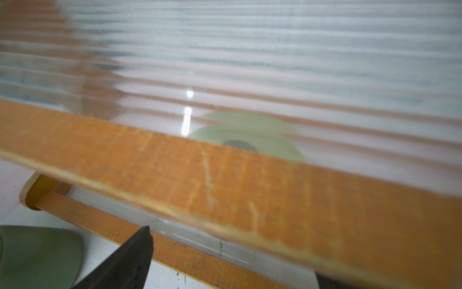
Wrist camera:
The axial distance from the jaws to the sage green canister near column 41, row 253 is 3 cm.
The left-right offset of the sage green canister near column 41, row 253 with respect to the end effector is 17 cm left.
